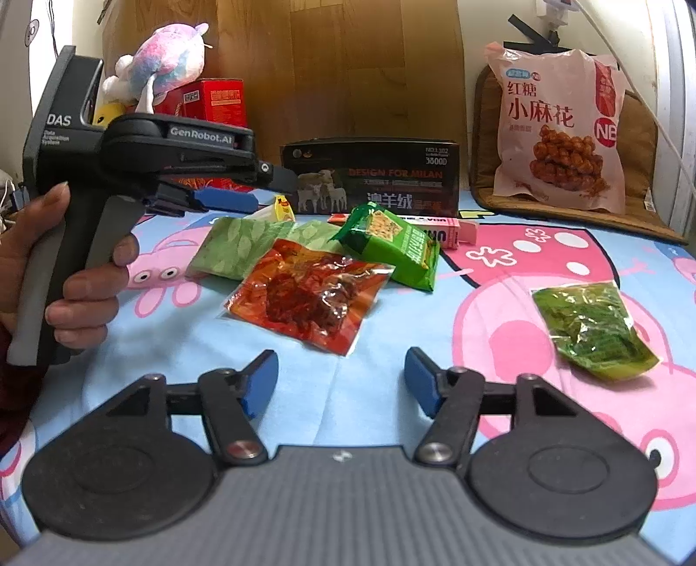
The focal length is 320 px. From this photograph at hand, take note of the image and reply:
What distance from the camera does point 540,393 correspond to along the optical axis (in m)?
0.075

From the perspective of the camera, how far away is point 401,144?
0.312 m

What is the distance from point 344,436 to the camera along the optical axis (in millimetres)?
130

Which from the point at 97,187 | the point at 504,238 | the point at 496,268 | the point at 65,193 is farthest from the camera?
the point at 504,238

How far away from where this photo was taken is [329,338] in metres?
0.176

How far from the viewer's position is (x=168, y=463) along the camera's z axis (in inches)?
1.88

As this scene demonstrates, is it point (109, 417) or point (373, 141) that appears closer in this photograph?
point (109, 417)

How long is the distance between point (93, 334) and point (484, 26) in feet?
1.963

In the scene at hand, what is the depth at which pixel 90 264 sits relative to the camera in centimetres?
15.1

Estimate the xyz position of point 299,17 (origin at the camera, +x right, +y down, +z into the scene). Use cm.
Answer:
(-6.2, -41.9, 39.1)

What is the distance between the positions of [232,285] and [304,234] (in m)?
0.068

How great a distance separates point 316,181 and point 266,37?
1.024ft

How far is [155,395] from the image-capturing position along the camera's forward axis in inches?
2.91

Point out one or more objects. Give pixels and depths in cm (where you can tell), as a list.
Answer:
- dark green clear pouch (592, 331)
- brown cushion (640, 144)
- green packet (392, 246): 21.7 cm
- open black box (370, 179): 33.9 cm
- pink bag (557, 131): 32.3 cm
- plush toy (170, 57): 36.3 cm

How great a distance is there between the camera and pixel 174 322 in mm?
202

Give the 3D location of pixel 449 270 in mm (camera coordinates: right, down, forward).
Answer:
(85, -8, 238)

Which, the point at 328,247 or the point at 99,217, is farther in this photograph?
the point at 328,247

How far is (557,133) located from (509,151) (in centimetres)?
7.8
